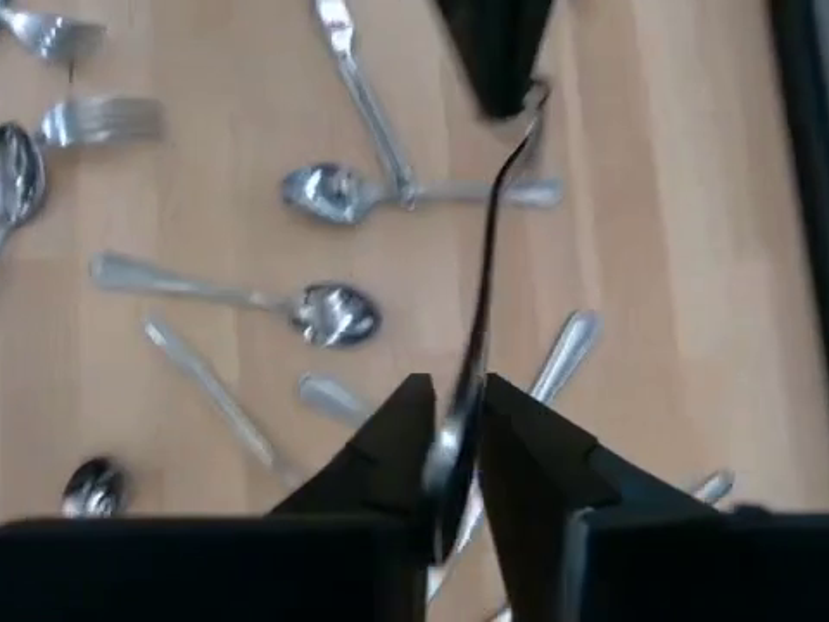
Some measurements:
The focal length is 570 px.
Does moving the fork at (87,121) rightward, as the camera sees it, eat into the gap between it and the spoon at (334,313)?
Yes.
Switching this landscape shot to portrait by rotating it 90 degrees to the right, is the spoon at (334,313) below or above the fork at (87,121)?
Below.
